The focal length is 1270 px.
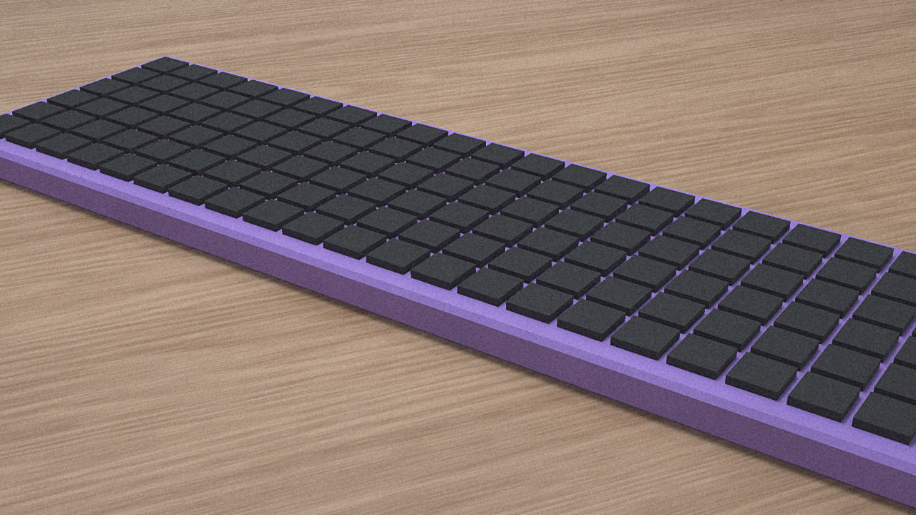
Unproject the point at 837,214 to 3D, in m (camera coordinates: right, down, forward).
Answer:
(0.153, -0.017, 0.510)

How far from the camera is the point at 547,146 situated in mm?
569

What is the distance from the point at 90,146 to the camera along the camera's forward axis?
0.519 meters

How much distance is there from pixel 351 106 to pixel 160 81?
0.096 meters

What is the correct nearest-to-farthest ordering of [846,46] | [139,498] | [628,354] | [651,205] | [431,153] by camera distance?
[139,498] < [628,354] < [651,205] < [431,153] < [846,46]

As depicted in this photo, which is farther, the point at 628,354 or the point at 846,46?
the point at 846,46

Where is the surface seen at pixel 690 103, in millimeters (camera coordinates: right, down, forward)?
(114, -76, 620)

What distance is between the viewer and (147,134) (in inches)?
20.90

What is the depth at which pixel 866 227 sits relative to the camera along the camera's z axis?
19.66 inches

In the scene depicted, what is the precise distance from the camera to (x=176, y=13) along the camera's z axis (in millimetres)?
742

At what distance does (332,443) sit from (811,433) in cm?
13.6

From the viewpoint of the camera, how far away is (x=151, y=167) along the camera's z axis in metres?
0.504

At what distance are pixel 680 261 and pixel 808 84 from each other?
0.252m

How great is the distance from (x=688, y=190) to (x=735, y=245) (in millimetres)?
86

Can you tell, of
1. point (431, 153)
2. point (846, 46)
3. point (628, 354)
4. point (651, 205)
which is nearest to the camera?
point (628, 354)

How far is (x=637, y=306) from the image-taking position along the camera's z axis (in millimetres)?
411

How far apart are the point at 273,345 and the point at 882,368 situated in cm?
19.2

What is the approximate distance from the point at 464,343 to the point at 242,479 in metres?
0.093

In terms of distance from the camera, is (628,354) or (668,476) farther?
(628,354)

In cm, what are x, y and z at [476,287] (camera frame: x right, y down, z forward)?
(0.6, 1.0, 41.7)

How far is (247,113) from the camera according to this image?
0.554 metres

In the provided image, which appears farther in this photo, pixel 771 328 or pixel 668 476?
pixel 771 328

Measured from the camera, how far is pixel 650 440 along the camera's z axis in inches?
14.62
